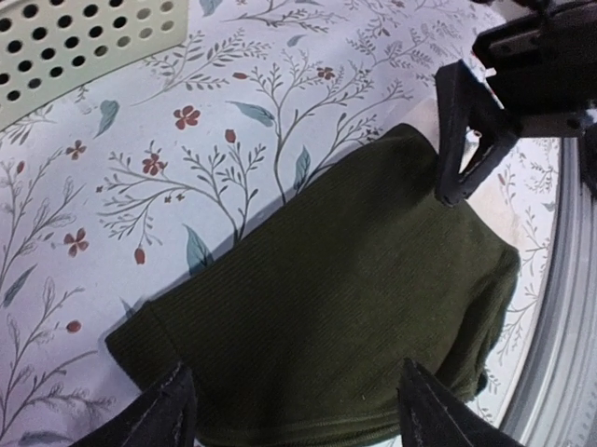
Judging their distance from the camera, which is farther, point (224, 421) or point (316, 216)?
point (316, 216)

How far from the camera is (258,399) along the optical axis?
0.411 ft

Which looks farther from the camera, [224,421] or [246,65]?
[246,65]

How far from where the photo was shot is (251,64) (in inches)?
7.77

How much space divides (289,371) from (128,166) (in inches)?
5.21

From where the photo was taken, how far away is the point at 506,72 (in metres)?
0.137

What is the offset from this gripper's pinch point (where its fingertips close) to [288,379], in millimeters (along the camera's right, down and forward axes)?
(-4, 20, 38)

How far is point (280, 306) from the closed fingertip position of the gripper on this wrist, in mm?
50

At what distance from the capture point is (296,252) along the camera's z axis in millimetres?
152

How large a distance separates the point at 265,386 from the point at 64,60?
7.97 inches

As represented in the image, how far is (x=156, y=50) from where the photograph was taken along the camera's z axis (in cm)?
17.6

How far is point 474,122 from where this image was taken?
161mm

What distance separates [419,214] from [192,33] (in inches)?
7.85

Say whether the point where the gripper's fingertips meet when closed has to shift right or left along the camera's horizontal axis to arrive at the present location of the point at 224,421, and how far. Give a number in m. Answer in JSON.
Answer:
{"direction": "left", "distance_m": 0.032}

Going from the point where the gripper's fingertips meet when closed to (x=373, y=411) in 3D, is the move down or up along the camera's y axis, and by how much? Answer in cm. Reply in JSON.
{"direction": "down", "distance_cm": 4.4}

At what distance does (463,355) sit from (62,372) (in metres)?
0.207

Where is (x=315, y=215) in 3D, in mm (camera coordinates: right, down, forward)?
(10, -2, 161)

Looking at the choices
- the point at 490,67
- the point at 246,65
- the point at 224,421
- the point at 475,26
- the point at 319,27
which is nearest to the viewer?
the point at 224,421

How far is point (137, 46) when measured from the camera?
0.530ft

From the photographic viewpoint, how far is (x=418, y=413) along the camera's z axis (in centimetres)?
7.4

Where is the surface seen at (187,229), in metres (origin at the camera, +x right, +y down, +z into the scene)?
(-0.054, 0.005, 0.151)

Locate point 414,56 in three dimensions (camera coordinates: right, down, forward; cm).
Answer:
(10.8, -15.0, 25.2)

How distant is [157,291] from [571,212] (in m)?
0.382

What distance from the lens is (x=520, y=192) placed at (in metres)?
0.231

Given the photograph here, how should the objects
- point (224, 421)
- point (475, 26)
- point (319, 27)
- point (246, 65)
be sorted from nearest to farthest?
point (224, 421), point (246, 65), point (319, 27), point (475, 26)

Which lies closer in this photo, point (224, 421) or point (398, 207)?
point (224, 421)

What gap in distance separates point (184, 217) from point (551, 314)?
0.300 metres
